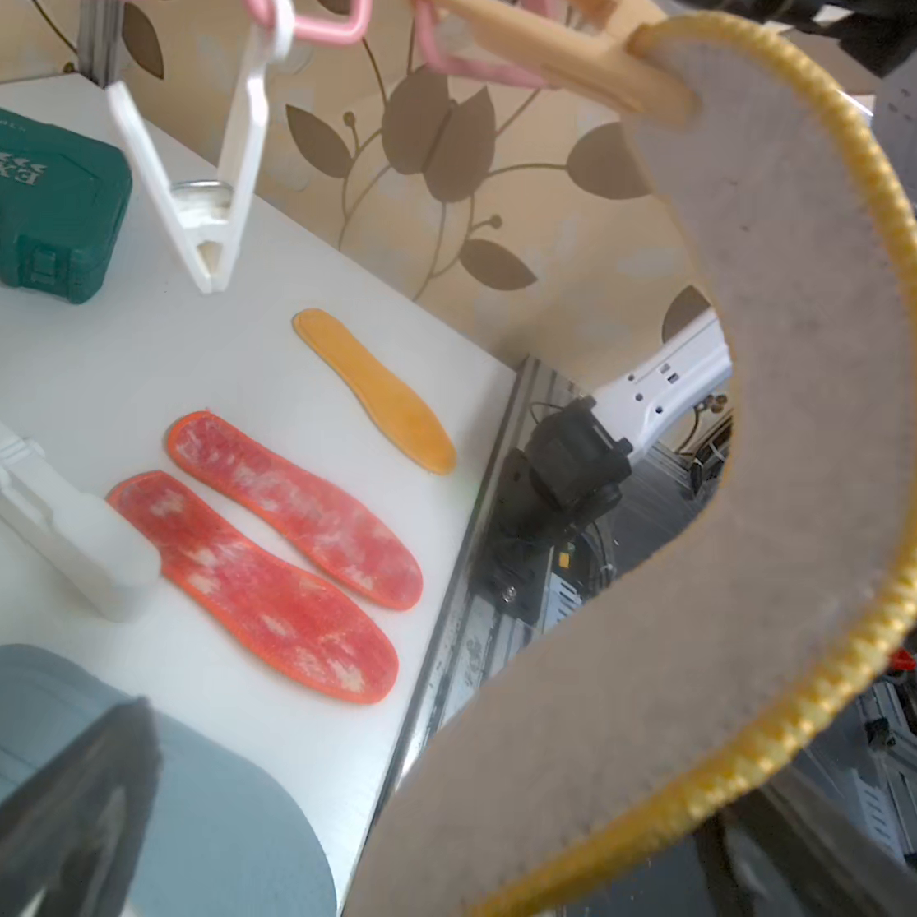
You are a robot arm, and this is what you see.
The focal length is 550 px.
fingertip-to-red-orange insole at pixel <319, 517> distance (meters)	0.382
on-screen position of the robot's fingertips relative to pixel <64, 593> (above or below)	below
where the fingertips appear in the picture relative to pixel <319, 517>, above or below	below
